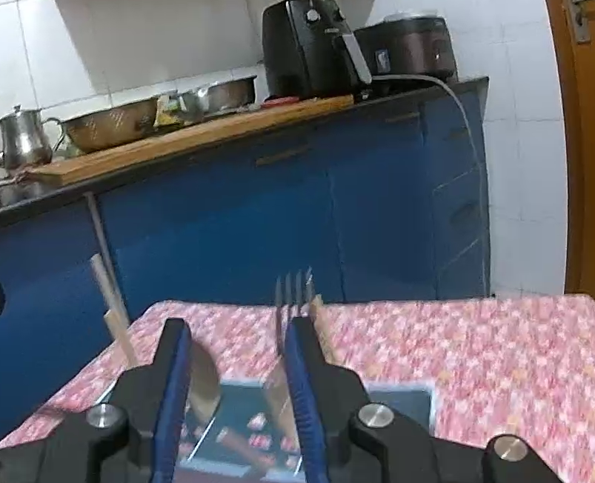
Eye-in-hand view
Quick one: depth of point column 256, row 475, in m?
0.188 metres
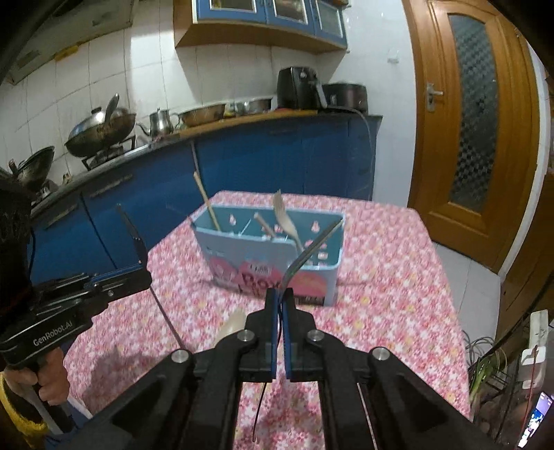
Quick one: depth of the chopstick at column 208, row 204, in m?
0.297 metres
